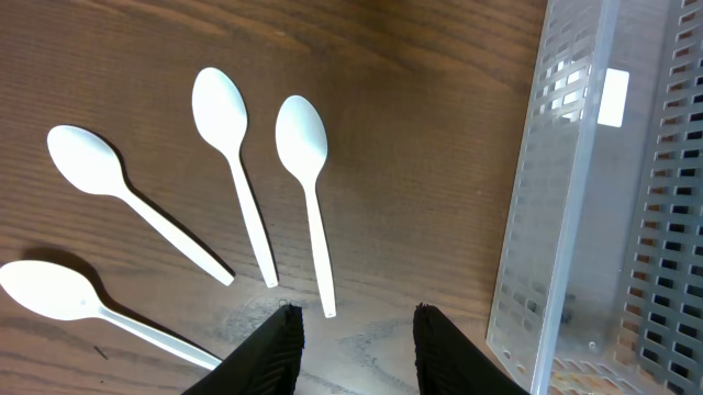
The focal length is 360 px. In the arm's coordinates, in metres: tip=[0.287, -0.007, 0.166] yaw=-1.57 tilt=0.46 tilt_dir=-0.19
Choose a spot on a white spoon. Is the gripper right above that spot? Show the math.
White spoon: at (301, 138)
Where the gripper would land: (330, 240)
Gap right in the picture ≈ -0.022 m
Gap up in the picture ≈ 0.077 m
Picture right, in the arm's axes = (cos(yaw), sin(yaw)) = (cos(-1.57), sin(-1.57)) = (0.001, -1.000)
Picture up, in the arm's axes = (-sin(yaw), cos(yaw)) = (1.000, 0.001)
Move = gap right × picture right + gap up × picture up = -0.022 × (0.001, -1.000) + 0.077 × (1.000, 0.001) = (0.077, 0.022) m
Goal = tip + move = (0.287, -0.007) + (0.077, 0.022) = (0.364, 0.015) m
Distance to move = √(0.077² + 0.022²) = 0.080 m
Lined up (within 0.02 m)? 0.080 ≥ 0.02, so no
